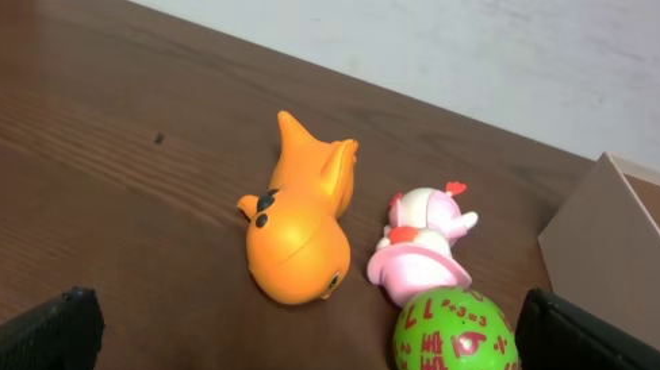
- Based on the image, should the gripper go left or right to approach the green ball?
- right
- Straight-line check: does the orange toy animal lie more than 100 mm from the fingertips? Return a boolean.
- true
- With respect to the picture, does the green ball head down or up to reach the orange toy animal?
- up
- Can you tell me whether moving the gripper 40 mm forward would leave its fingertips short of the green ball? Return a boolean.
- true
